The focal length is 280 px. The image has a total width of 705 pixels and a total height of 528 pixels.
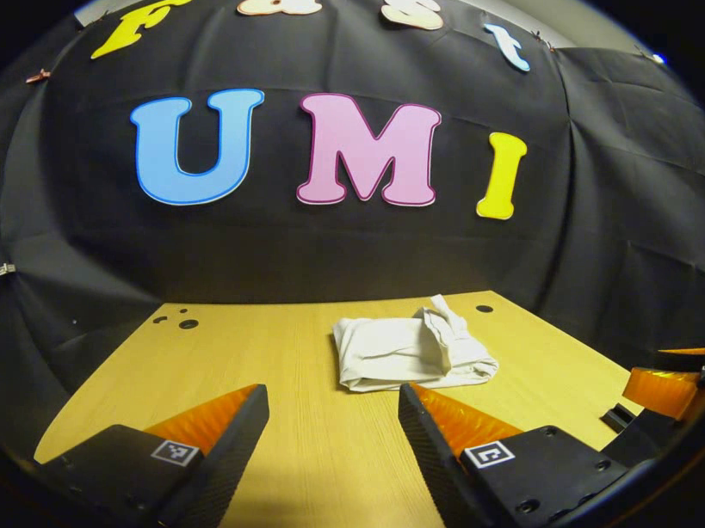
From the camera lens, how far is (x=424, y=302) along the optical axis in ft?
2.65

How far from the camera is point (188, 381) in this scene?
1.308 feet

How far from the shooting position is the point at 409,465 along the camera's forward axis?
0.883 feet

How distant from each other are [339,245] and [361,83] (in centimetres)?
47.1

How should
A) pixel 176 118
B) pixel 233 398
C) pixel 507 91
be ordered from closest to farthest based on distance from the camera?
pixel 233 398 < pixel 176 118 < pixel 507 91

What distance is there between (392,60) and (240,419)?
2.588 feet

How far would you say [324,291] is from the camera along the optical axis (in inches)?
29.88

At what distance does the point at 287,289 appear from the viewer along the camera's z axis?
736 mm

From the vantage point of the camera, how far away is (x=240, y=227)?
62.3cm

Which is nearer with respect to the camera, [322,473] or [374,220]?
[322,473]

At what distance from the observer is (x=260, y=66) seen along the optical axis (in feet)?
1.50

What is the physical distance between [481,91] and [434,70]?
14.8cm

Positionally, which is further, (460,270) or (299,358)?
(460,270)

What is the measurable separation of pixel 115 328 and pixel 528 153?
4.541ft

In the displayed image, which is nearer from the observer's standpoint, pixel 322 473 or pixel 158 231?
pixel 322 473

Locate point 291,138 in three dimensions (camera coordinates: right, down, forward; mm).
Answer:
(-135, -326, 555)

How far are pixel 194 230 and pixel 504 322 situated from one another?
2.866 ft

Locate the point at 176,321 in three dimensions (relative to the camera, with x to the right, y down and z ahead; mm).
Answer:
(-464, 172, 607)

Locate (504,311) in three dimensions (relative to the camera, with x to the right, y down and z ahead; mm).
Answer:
(469, 165, 749)

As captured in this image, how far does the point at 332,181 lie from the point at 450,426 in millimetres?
606

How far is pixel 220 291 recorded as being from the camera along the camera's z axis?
2.299 ft

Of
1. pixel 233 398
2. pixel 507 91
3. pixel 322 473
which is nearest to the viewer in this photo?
pixel 233 398

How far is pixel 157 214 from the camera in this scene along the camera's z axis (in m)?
0.55
